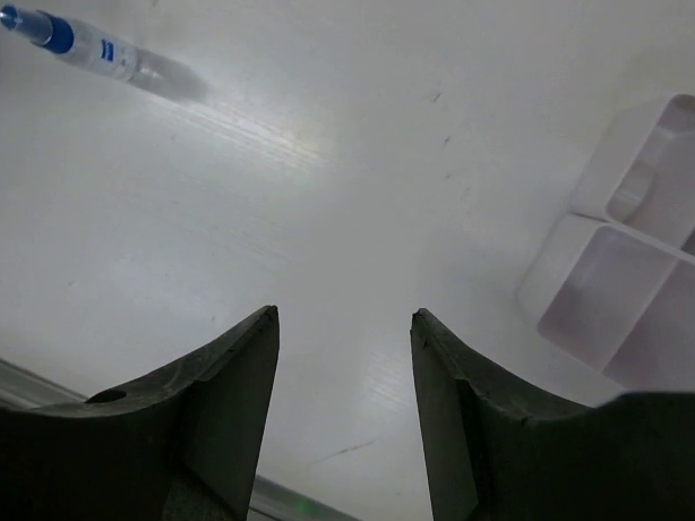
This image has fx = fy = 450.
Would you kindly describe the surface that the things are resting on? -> A smooth, whitish surface with some scuff marks.
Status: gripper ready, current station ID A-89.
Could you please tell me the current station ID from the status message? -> A-89
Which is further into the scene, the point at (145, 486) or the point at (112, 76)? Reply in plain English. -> Of the point at (145, 486) and the point at (112, 76), the camera is farther from the point at (112, 76).
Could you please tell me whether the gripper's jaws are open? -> Yes, they are open.
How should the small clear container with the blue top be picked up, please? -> Gently, around its body, without squeezing hard.
